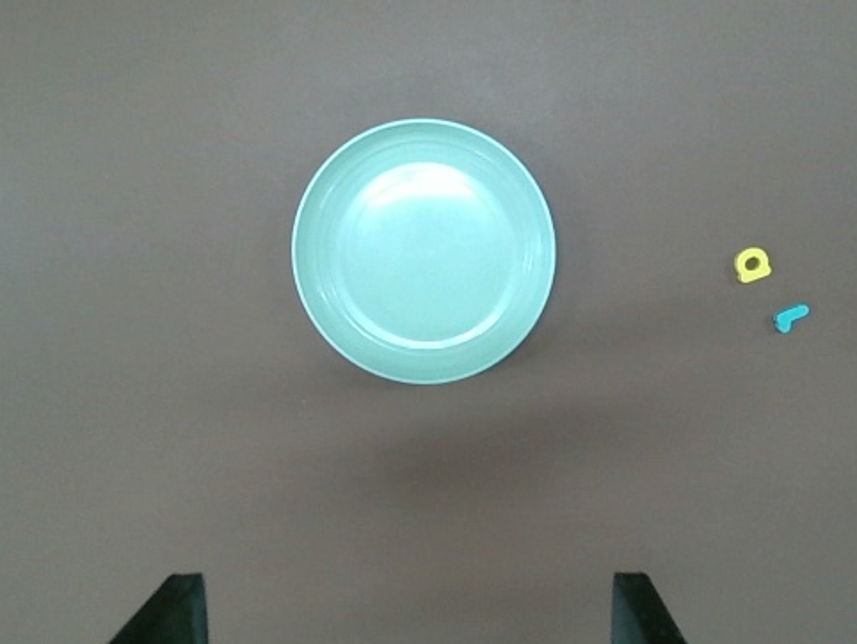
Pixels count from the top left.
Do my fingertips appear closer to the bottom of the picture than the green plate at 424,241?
yes
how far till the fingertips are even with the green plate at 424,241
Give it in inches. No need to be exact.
15 inches
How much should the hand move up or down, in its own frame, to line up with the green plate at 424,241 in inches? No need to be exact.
up by 4 inches
